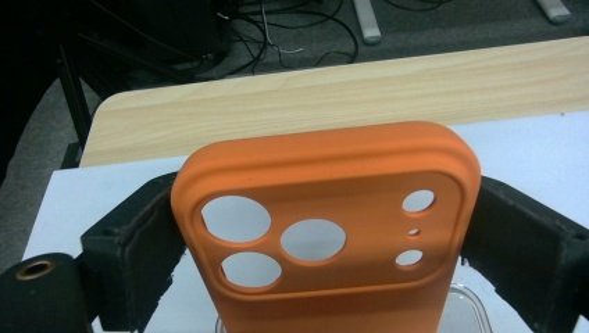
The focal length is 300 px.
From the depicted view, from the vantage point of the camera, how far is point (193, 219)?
0.070m

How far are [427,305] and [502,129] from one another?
193 millimetres

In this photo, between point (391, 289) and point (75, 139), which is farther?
point (75, 139)

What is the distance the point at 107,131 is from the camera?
289 millimetres

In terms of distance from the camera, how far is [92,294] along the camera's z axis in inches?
2.40

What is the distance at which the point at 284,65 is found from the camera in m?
1.191

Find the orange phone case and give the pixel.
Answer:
[325,228]

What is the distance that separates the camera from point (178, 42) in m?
1.141

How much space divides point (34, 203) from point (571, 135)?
1.360 m

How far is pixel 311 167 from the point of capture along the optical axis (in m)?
0.063

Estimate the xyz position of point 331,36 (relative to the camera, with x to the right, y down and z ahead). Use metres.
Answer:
(0.158, -0.534, 1.238)

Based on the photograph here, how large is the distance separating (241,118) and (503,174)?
0.215 meters

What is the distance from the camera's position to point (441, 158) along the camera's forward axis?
2.44 inches

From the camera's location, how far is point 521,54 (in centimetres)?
28.2

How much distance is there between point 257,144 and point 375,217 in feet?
0.104

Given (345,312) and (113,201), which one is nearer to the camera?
(345,312)

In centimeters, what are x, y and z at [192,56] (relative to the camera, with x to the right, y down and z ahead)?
(-40.1, -43.8, 119.4)

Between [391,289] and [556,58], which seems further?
[556,58]
